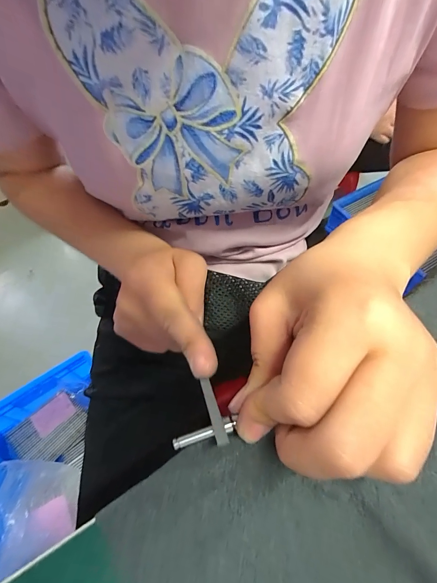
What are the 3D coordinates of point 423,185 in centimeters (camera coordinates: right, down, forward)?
(13.6, -7.0, 19.7)

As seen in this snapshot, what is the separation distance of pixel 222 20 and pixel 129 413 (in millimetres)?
364

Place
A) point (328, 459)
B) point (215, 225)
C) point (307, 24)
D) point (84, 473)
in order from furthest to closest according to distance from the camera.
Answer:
1. point (84, 473)
2. point (215, 225)
3. point (307, 24)
4. point (328, 459)

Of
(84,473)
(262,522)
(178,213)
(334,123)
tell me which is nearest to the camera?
(262,522)

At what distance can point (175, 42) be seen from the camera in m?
0.160

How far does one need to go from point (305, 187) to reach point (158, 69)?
0.124 metres

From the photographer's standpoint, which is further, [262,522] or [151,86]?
[151,86]

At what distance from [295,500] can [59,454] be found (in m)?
0.740

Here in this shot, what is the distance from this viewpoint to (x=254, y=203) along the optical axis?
0.239 m

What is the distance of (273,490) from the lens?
115 mm

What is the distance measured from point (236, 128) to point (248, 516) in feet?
0.684

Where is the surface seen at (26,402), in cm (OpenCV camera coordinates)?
(-46.1, 26.8, 68.2)

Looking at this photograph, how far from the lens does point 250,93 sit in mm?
178

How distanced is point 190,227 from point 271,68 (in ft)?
0.428

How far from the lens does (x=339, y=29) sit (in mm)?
161

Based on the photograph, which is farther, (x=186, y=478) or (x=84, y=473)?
(x=84, y=473)

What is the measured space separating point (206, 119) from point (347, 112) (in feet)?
0.291

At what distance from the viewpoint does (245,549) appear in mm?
105

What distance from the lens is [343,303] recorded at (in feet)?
0.324

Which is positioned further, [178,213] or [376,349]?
[178,213]

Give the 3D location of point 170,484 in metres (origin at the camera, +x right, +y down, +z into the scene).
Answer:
(-0.020, 0.081, 0.117)

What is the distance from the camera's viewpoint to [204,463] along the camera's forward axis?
0.120m

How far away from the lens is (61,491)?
56.8 cm
